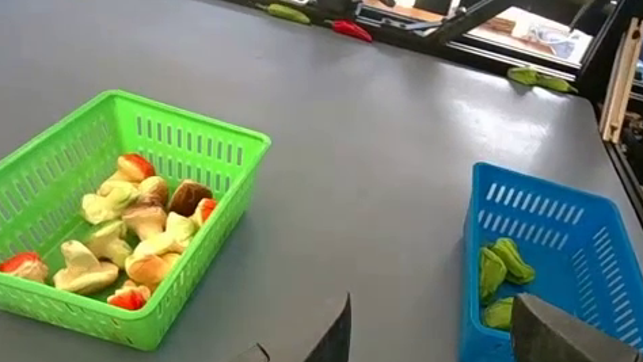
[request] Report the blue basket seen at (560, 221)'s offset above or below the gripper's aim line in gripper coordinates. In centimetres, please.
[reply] Shift 4.7 centimetres down.
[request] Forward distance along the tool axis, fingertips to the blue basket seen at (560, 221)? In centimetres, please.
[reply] 23.0 centimetres forward.
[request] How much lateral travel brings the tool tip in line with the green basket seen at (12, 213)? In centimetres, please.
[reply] Approximately 20.6 centimetres to the left.
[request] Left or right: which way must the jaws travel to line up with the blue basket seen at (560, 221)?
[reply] Right, judging by the image.
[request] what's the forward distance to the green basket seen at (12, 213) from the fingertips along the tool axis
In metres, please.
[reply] 0.123 metres.
